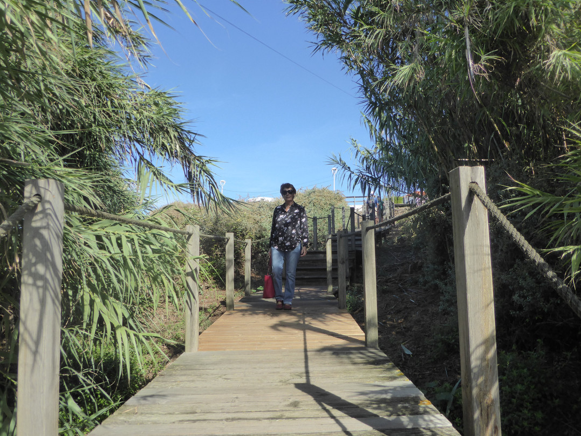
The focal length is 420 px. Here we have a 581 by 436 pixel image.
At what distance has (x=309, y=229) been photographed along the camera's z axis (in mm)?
16171

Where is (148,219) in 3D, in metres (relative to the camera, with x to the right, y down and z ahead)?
(-1.28, 0.02, 3.74)

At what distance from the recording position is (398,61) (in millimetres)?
6530

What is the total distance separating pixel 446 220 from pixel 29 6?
6.47 m

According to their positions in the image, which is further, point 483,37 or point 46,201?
point 483,37

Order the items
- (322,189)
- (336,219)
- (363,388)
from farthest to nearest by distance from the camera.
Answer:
(322,189), (336,219), (363,388)

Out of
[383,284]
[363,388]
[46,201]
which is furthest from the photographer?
[383,284]

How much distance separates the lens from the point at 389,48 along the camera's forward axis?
21.3 ft

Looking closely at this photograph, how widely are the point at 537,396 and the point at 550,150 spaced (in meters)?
2.44

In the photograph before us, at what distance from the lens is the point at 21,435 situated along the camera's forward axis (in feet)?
4.34

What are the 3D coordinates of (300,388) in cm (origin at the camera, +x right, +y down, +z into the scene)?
(6, 97, 235)

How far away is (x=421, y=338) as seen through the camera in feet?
19.2

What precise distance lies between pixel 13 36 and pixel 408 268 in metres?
9.11

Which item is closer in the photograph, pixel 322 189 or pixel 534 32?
pixel 534 32

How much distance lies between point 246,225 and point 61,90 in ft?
21.6

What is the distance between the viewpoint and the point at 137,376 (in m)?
4.43

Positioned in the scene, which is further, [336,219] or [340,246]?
[336,219]

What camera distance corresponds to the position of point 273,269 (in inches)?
196

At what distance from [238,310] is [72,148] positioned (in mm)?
2822

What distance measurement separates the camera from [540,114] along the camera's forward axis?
417 centimetres

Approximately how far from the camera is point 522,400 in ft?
12.1

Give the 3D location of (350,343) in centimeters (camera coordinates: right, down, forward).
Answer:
(49, 103, 342)

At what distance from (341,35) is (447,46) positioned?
279cm
